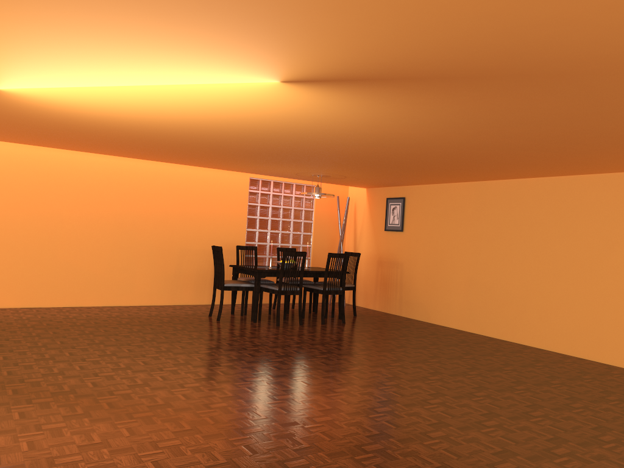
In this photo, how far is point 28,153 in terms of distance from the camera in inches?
230

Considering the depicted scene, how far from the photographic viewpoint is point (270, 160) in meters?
5.49

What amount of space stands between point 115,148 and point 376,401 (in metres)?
3.65

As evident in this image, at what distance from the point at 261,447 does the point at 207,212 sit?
4.82m

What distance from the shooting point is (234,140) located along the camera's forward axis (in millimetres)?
4413

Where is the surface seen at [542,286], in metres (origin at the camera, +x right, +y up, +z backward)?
(2.30, -0.52, -5.40)

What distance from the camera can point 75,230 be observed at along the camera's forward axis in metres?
6.13

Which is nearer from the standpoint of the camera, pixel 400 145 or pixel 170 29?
pixel 170 29

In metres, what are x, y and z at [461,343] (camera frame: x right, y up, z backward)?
(1.48, -1.09, -5.36)

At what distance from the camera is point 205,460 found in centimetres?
228

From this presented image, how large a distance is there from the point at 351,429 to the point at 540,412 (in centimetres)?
127

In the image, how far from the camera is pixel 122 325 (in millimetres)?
5223

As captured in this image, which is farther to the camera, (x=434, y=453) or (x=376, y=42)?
(x=434, y=453)

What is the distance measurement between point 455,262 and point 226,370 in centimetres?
351

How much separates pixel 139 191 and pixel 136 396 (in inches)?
152

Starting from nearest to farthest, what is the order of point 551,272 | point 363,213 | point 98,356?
point 98,356
point 551,272
point 363,213

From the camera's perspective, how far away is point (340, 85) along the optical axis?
8.59ft

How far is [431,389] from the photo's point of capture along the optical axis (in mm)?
3615

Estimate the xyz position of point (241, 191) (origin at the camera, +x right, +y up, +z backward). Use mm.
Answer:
(-949, 575, -7227)

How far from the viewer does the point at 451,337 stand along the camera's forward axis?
571 centimetres

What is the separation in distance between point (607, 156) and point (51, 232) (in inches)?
216

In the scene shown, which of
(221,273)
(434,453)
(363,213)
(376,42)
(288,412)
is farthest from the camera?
(363,213)

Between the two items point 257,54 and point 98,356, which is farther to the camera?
point 98,356
